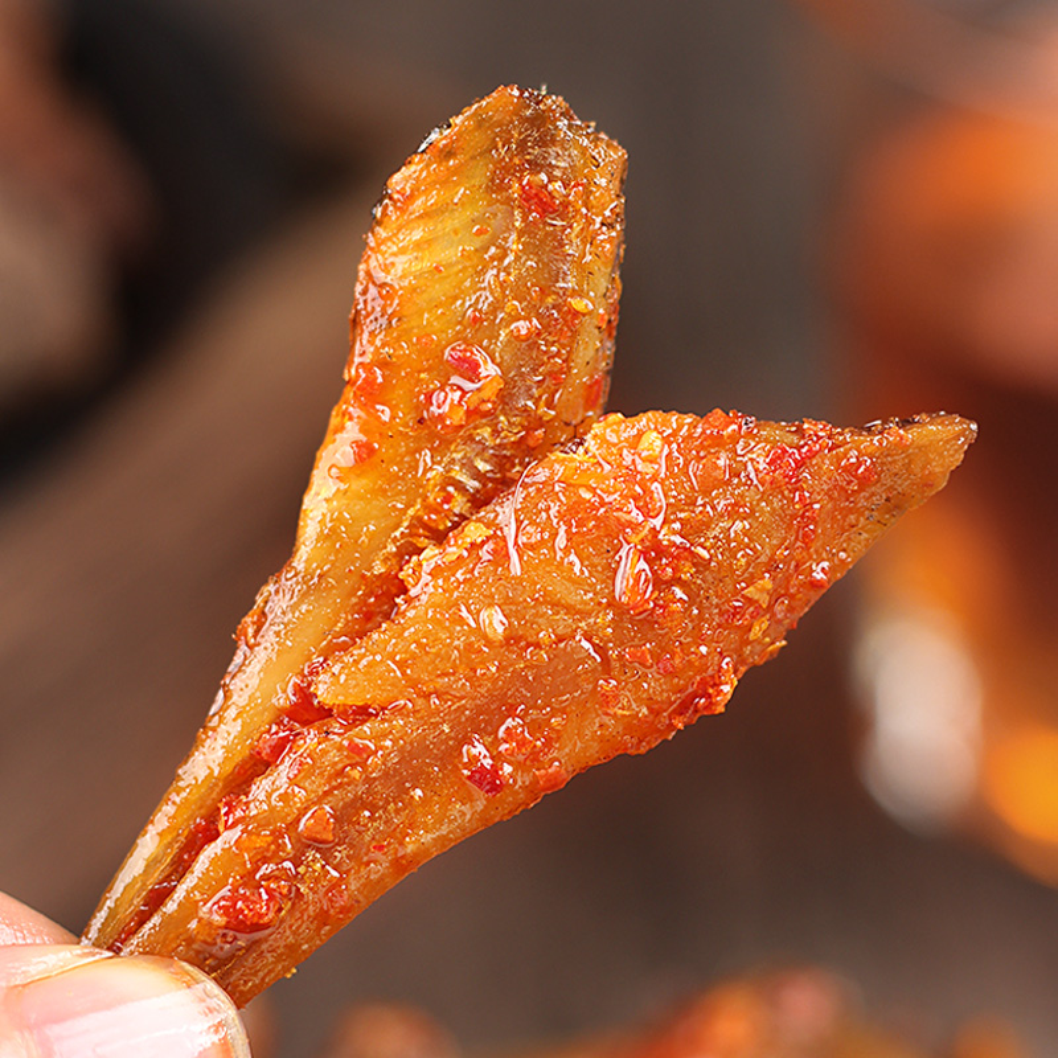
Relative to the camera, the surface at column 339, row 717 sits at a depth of 3.9in.
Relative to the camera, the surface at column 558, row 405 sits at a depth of 4.0in.
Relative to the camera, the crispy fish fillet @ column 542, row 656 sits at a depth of 3.9in.
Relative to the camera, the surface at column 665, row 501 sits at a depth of 3.9in.
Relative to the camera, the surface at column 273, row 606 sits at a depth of 4.1in.
